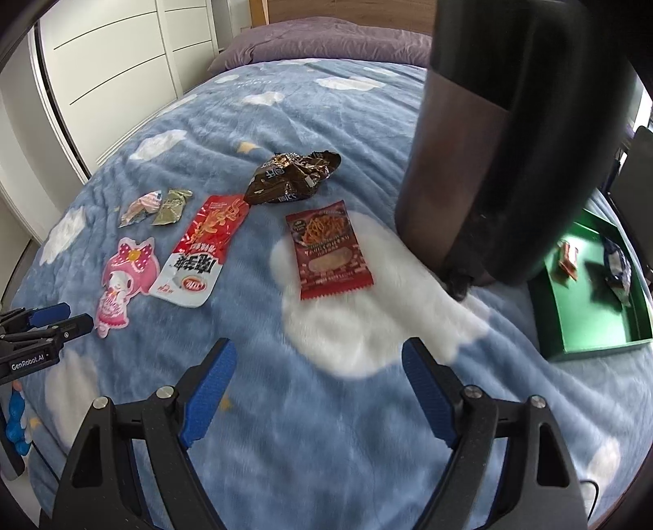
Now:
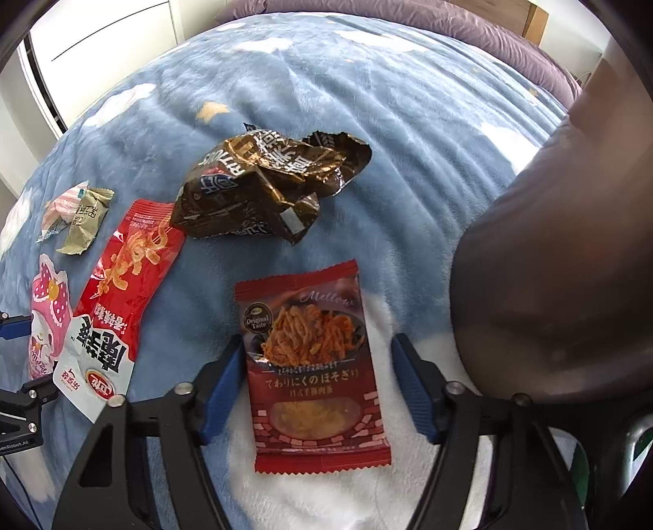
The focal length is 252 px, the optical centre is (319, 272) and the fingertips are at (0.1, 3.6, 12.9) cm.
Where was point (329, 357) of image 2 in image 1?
[334, 234]
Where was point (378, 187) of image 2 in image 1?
[347, 175]
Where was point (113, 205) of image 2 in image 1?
[191, 199]
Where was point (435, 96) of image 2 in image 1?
[385, 122]
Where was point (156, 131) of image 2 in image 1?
[212, 159]
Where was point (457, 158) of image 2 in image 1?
[395, 157]
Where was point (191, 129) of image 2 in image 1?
[236, 158]
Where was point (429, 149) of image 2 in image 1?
[378, 154]
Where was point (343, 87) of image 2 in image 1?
[324, 127]
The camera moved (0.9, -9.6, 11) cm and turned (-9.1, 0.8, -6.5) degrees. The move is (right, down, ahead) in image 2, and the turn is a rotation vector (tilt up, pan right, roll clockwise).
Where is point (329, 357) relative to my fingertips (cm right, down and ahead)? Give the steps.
Match in image 1: (334, 234)
Lens distortion: small
Corrected for the turn = (334, 234) rotated by (9.1, -0.8, 6.5) degrees = (338, 194)
Disparity in y = 194 - 357 = -163 px
Pixels from centre = 194 - 272 = -78 px
Depth = (focal length * move down - pixels from centre * move ahead) / disparity = (252 * (-9.6) - (-78) * 11) / (-163) = (-2419.2 - (-858)) / (-163) = -1561.2 / (-163) = 9.6 cm
Right of the camera = (x - centre x) * depth / focal length = (329 - 319) * 9.6 / 252 = 0.4 cm
Down from the camera = (y - centre y) * depth / focal length = (357 - 272) * 9.6 / 252 = 3.2 cm
From the fingertips = (right, down, depth) - fingertips = (0.4, 3.2, 9.6) - (0.1, 3.6, 12.9) = (0.3, -0.4, -3.3) cm
Between the fingers? maybe
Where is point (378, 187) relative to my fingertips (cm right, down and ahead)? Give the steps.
Match in image 1: (347, 175)
Lens distortion: too large to triangulate
Estimated depth ≈ 13.5 cm
Right of the camera ≈ 3.4 cm
Down from the camera ≈ -4.9 cm
From the fingertips = (right, down, depth) - fingertips = (3.4, -4.9, 13.5) - (0.1, 3.6, 12.9) = (3.3, -8.5, 0.6) cm
Between the fingers? no
